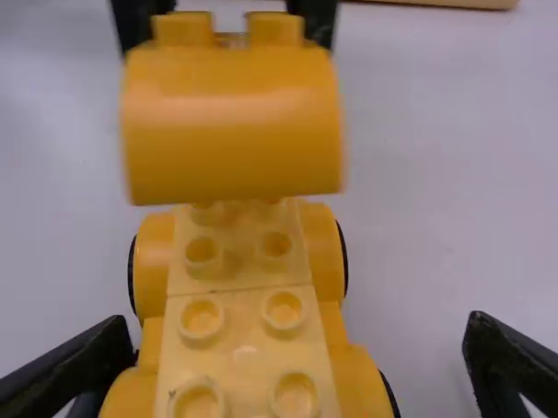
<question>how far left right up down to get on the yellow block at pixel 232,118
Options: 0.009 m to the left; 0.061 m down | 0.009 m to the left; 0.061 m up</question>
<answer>0.009 m to the left; 0.061 m up</answer>
